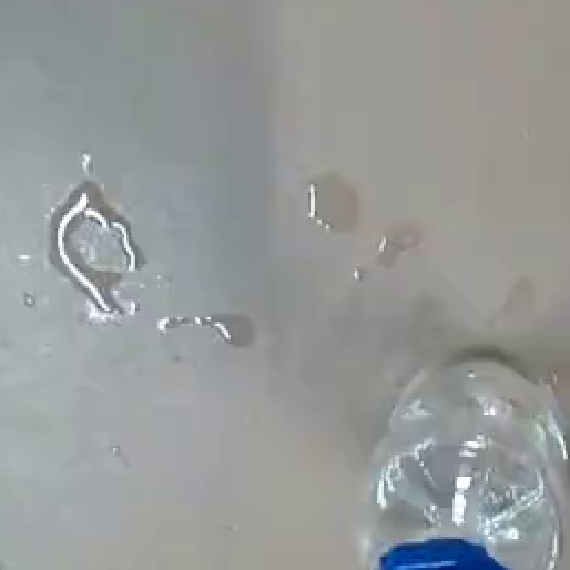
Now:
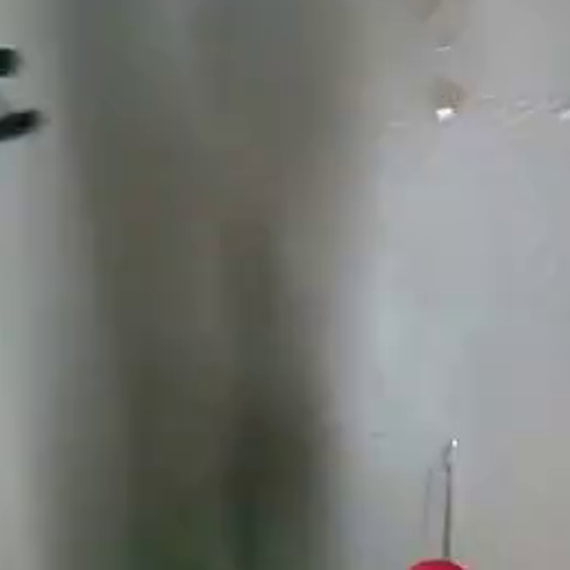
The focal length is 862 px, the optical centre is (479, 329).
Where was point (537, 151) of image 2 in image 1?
out of view
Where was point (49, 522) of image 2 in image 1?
out of view
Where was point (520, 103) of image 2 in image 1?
out of view
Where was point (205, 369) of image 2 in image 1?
out of view
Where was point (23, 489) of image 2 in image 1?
out of view
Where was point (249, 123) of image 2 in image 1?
out of view
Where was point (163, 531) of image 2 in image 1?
out of view
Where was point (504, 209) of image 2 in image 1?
out of view
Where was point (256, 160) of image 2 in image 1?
out of view
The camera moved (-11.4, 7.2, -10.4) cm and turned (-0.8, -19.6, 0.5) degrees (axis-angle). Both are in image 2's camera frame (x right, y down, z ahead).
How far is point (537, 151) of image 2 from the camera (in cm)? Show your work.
In image 1: out of view, so can't triangulate
Depth ≈ 43.5 cm
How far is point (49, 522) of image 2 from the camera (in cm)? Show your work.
In image 1: out of view, so can't triangulate
Depth ≈ 67.9 cm
